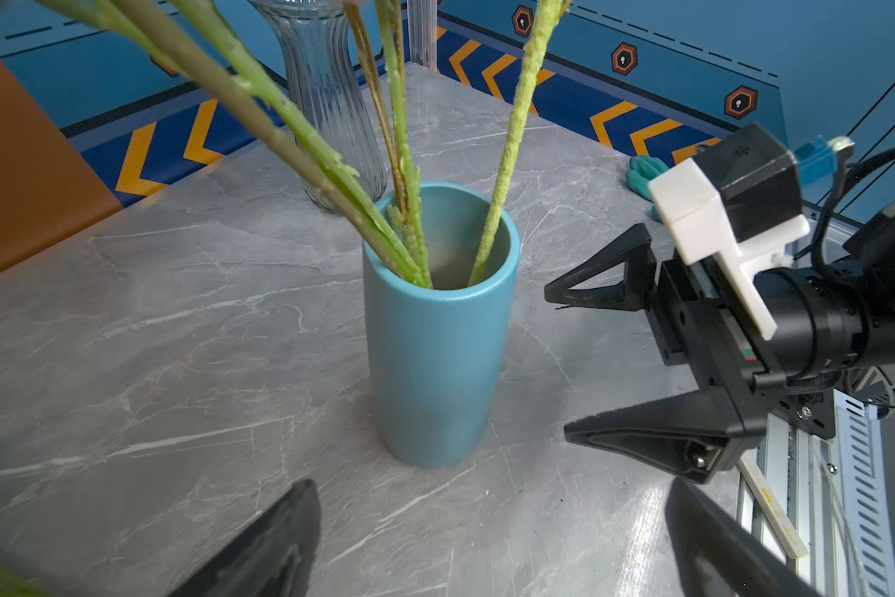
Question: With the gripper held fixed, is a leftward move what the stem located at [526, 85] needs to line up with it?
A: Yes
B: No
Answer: A

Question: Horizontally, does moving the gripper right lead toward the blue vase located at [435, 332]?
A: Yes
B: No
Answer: B

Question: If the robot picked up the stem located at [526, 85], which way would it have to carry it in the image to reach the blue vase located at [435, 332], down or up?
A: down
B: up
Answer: A

